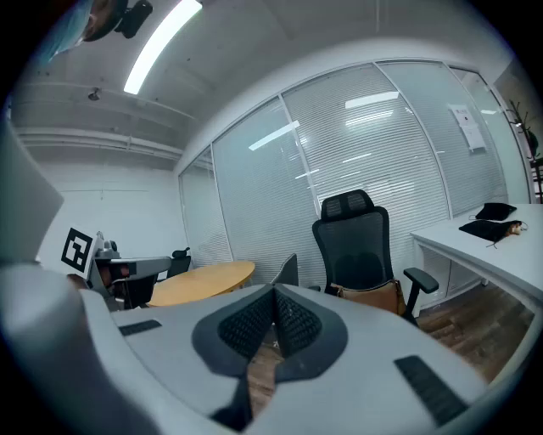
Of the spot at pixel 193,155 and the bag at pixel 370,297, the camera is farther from the spot at pixel 193,155.
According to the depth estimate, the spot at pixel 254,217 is 1.32 meters from the camera.
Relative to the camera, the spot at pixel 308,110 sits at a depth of 0.97 meters.
